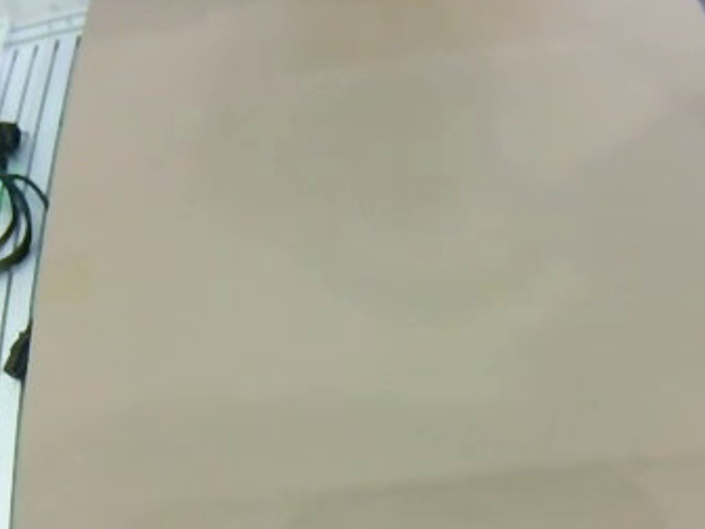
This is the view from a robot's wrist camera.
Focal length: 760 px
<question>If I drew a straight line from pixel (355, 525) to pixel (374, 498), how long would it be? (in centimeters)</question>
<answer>2.1 cm.</answer>
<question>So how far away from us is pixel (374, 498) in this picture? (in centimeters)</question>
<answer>45.7 cm.</answer>
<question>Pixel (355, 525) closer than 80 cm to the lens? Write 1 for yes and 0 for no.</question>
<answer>1</answer>
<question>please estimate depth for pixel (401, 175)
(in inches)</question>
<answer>22.9 in.</answer>
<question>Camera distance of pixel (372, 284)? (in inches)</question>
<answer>21.1 in.</answer>
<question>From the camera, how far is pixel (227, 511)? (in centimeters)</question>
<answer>46.0 cm.</answer>
